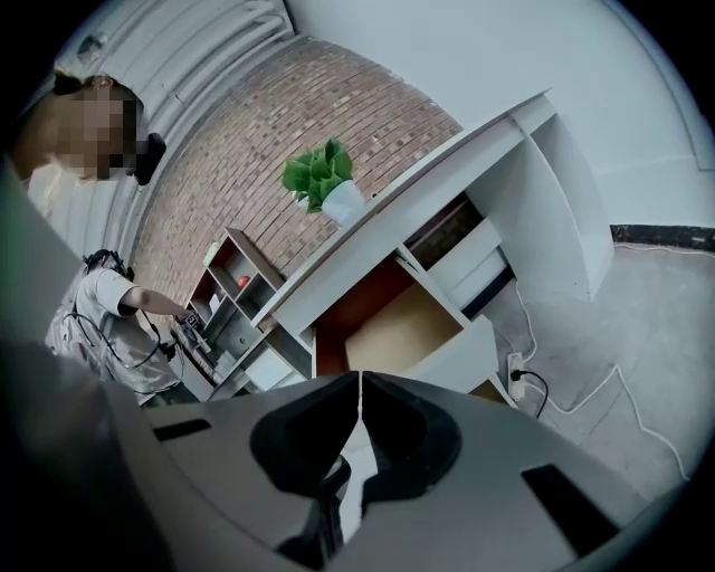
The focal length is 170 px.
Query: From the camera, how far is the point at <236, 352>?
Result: 100.9 centimetres
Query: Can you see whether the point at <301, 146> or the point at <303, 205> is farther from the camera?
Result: the point at <301, 146>
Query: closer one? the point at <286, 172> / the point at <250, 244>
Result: the point at <286, 172>
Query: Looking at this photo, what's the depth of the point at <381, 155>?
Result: 79.0 centimetres
